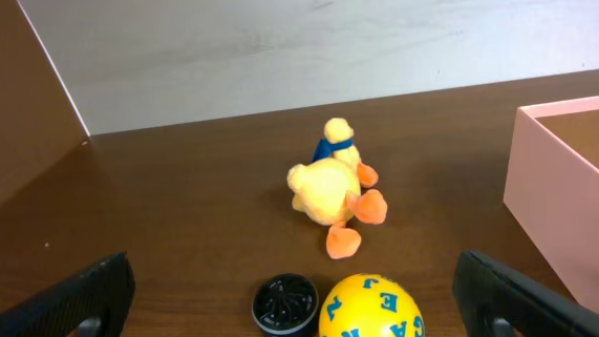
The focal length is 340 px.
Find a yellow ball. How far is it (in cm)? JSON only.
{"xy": [370, 309], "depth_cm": 20.9}
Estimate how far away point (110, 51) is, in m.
0.63
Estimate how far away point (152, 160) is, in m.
0.57
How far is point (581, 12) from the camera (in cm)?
51.4
